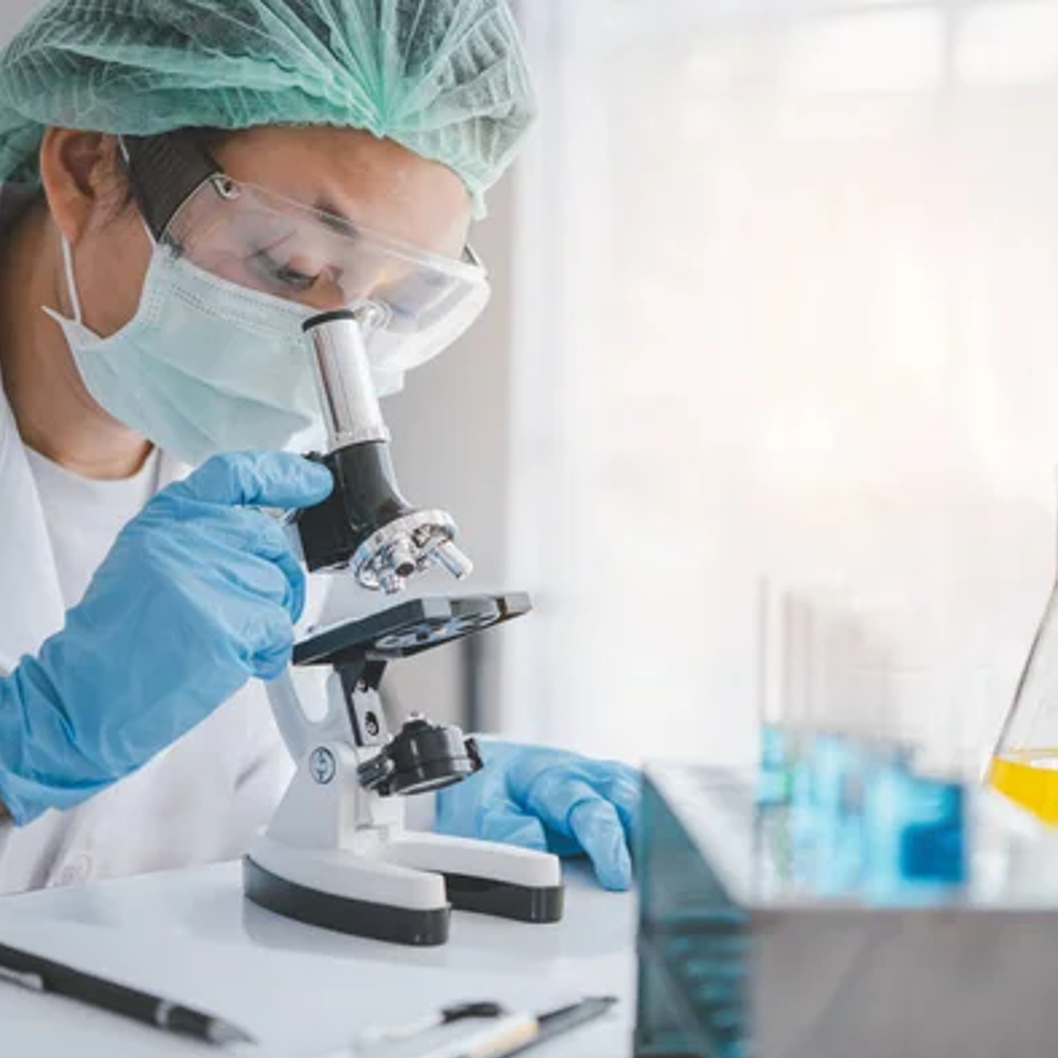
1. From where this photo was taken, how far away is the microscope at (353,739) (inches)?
34.9 inches
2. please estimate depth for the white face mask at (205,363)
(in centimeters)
105.0 centimeters
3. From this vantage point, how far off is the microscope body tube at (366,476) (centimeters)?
90.9 centimeters
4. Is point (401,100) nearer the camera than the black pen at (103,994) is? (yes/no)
no
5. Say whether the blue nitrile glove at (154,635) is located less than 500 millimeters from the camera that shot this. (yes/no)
no
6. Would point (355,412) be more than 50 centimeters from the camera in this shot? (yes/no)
yes
